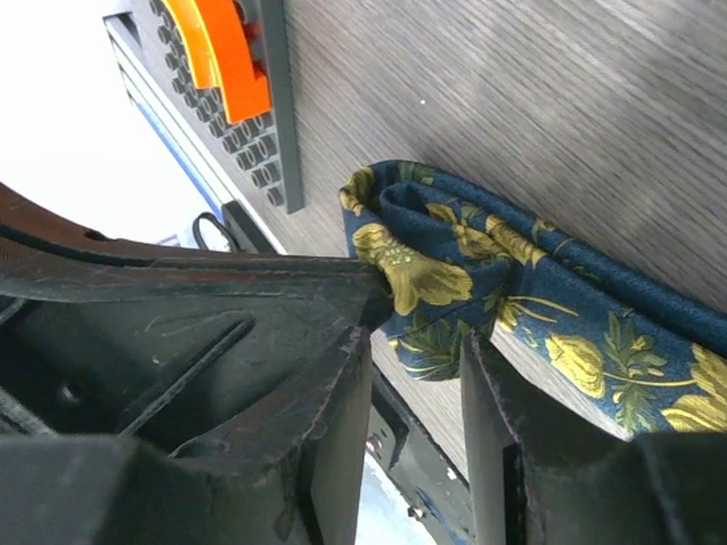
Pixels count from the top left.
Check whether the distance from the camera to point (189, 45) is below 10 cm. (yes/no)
no
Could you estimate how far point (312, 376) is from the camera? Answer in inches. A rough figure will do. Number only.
4
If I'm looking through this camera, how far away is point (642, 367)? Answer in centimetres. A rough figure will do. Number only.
12
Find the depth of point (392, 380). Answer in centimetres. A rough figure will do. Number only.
31
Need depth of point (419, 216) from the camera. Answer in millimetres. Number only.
162
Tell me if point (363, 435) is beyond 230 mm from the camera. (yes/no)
no
